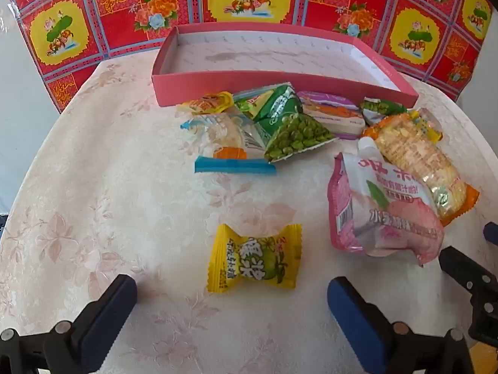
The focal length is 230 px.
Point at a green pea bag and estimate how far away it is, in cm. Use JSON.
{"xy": [295, 135], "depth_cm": 13.5}
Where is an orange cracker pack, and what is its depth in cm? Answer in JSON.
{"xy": [417, 159], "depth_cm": 12.8}
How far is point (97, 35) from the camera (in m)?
0.228
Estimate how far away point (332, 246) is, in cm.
12.5
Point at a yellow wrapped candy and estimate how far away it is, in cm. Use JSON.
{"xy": [255, 258], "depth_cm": 10.4}
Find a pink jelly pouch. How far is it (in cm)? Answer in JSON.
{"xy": [380, 214], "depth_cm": 9.6}
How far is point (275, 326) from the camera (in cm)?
10.4
